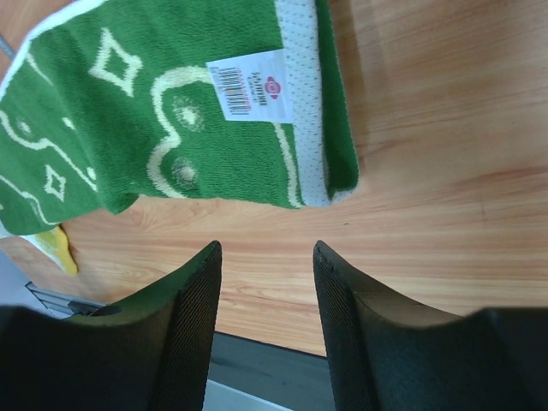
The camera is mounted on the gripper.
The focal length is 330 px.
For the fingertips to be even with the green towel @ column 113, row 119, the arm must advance 9 centimetres.
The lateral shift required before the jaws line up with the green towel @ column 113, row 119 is 10 centimetres to the left.
